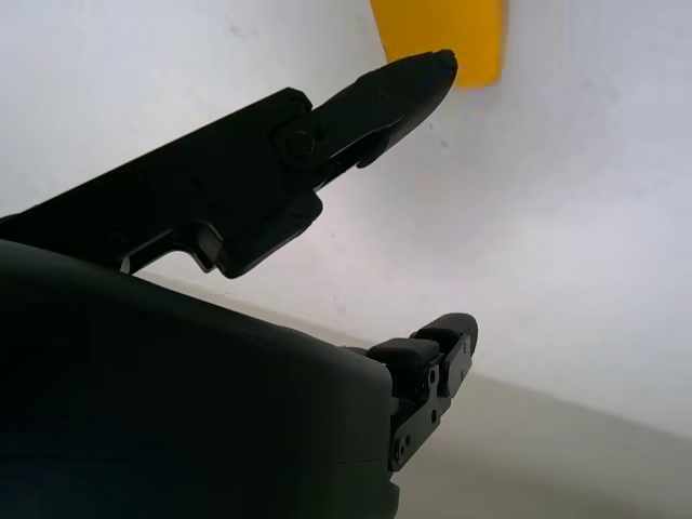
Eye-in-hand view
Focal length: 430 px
Measured from the camera, the farther of the spot at pixel (x=337, y=298) and the spot at pixel (x=390, y=262) is the spot at pixel (x=337, y=298).
The camera sees the spot at pixel (x=308, y=303) at a depth of 59 centimetres.
In terms of distance to the camera, between the spot at pixel (x=642, y=96) and the spot at pixel (x=527, y=252) the larger belongs to the spot at pixel (x=527, y=252).
